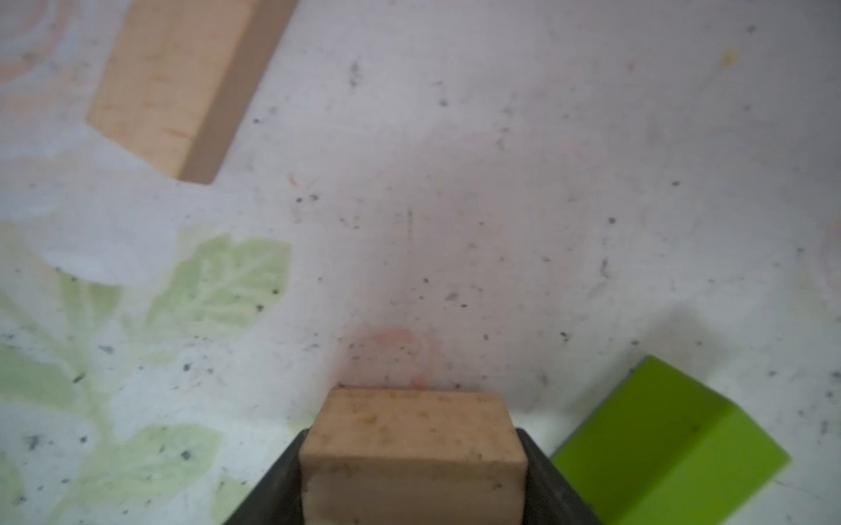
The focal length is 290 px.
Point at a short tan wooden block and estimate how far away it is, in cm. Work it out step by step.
Position in the image: (407, 456)
Edge pixels: (299, 456), (525, 456)
Apparent span = 525 − 299 = 226 px
Physical span ≈ 6.0 cm
Depth = focal length × physical span ÷ apparent span = 290 × 6.0 ÷ 226 = 7.7 cm
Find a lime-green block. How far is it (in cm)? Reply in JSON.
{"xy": [670, 456], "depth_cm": 8.9}
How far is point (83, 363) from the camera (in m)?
0.100
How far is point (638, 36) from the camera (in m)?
0.088
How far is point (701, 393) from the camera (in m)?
0.090
